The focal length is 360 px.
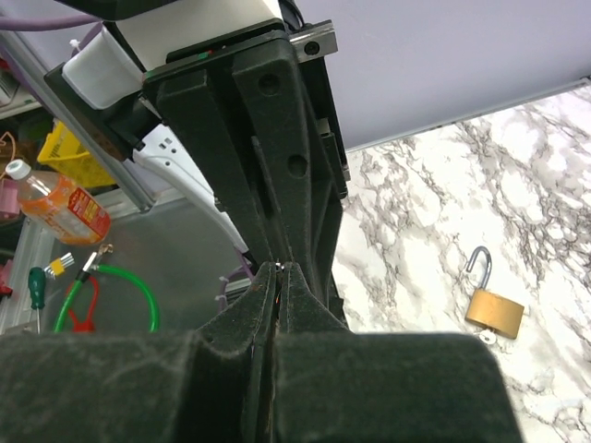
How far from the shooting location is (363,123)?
759 mm

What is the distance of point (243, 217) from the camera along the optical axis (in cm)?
15.4

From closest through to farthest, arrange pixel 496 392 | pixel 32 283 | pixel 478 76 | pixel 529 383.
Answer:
pixel 496 392 < pixel 529 383 < pixel 32 283 < pixel 478 76

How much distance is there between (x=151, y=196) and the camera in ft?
2.527

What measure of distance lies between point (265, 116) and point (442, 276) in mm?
508

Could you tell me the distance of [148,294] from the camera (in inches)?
24.75

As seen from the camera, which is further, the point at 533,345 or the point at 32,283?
the point at 32,283

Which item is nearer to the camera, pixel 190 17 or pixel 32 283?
pixel 190 17

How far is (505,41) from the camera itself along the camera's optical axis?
682mm

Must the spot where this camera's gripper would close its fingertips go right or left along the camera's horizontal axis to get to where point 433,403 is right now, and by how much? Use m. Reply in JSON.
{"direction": "right", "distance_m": 0.017}

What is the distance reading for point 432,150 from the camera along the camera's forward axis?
71.3 cm

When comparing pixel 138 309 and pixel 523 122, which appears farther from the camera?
pixel 523 122

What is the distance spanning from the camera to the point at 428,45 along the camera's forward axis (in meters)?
0.654

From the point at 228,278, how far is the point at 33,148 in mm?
2015

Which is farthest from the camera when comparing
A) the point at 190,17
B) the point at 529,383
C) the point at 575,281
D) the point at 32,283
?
the point at 32,283

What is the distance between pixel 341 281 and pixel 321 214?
1.414 feet

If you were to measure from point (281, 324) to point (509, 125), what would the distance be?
79.1cm

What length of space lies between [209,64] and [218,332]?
0.326ft

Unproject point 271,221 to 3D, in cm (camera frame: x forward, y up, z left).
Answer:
(15.9, 0.1, 1.2)

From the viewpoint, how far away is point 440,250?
0.591m

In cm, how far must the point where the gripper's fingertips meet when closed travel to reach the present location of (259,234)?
1.9

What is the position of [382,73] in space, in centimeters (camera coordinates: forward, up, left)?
(67.7, 28.2, -15.9)

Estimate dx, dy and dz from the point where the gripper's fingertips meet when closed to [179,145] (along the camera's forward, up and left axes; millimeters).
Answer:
(315, 120, 146)

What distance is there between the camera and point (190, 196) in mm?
479

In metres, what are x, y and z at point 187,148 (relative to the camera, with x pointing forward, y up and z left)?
(0.142, 0.030, 0.043)

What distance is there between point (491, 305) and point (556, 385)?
0.118 meters

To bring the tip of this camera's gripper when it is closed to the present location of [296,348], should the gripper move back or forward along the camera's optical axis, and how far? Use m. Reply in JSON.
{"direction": "back", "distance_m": 0.116}
